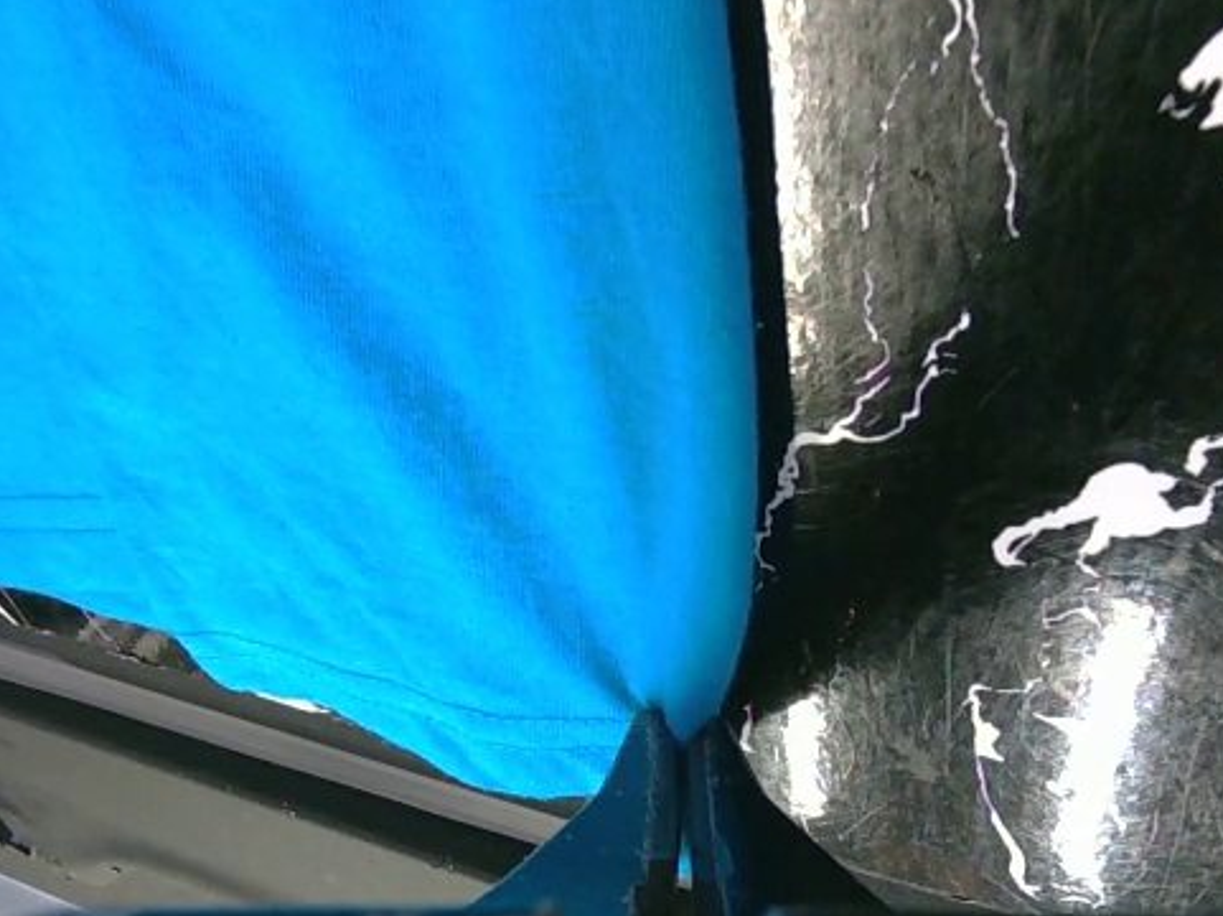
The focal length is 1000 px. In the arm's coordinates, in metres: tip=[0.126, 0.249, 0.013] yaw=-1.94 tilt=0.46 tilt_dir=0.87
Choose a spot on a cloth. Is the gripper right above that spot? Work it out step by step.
Cloth: pixel (316, 332)
Going straight down, the gripper lands at: (684, 738)
Gap right in the picture ≈ -0.046 m
Gap up in the picture ≈ 0.058 m
Picture right, in the arm's axes = (cos(yaw), sin(yaw)) = (cos(-1.94), sin(-1.94)) = (-0.361, -0.933)
Picture up, in the arm's axes = (-sin(yaw), cos(yaw)) = (0.933, -0.361)
Move = gap right * picture right + gap up * picture up = -0.046 * (-0.361, -0.933) + 0.058 * (0.933, -0.361) = (0.071, 0.022) m
New position = tip + move = (0.126, 0.249) + (0.071, 0.022) = (0.197, 0.271) m
Length of the move = sqrt(0.071^2 + 0.022^2) = 0.074 m
Lined up (within 0.02 m)? 0.074 >= 0.02, so no
